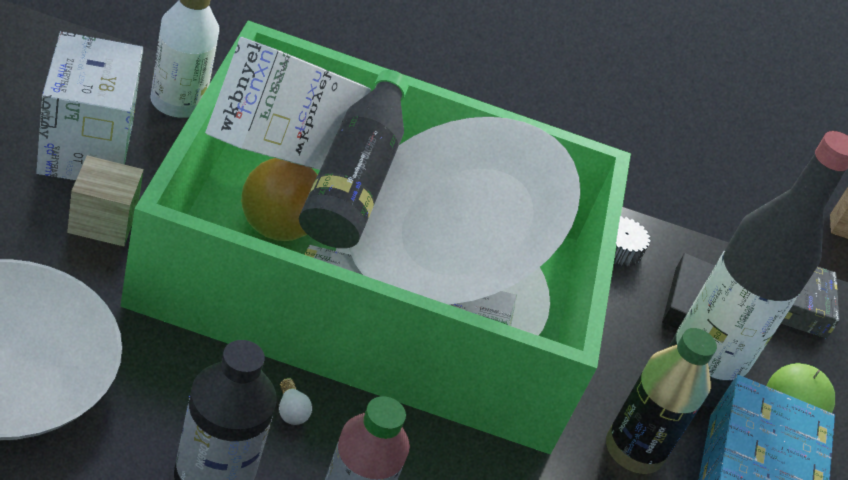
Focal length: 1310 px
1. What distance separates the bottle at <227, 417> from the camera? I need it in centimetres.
95.6
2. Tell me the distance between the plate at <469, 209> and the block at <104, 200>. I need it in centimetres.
32.6
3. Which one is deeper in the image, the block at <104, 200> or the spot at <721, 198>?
spot at <721, 198>
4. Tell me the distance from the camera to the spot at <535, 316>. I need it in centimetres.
124.2
